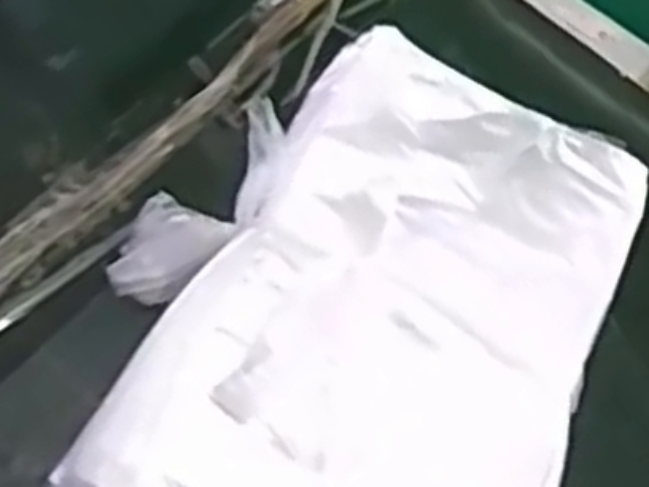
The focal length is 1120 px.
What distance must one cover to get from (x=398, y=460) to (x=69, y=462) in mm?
117

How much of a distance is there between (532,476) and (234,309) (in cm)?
12.6

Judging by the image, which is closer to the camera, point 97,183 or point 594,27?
point 97,183

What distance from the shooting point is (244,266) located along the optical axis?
0.43m

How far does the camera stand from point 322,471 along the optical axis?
40.3 centimetres

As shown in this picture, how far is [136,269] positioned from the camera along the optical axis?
455 millimetres

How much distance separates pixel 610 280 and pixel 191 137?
196mm

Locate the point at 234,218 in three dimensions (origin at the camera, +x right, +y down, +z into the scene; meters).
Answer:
(-0.036, -0.010, 0.454)

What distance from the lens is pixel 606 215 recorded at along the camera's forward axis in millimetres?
457

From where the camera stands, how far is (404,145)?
46.0 centimetres

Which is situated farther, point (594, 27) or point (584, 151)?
point (594, 27)

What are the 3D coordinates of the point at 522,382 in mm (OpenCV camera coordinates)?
(76, 53, 429)

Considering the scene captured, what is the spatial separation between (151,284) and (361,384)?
0.10 meters

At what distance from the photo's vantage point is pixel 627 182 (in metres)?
0.47

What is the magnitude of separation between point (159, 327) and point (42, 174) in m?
0.12

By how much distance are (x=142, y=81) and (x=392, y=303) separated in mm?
183

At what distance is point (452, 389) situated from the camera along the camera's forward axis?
420mm

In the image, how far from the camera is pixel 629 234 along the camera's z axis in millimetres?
455

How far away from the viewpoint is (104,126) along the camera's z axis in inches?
20.29

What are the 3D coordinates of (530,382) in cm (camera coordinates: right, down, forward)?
(7.9, 5.3, 42.9)
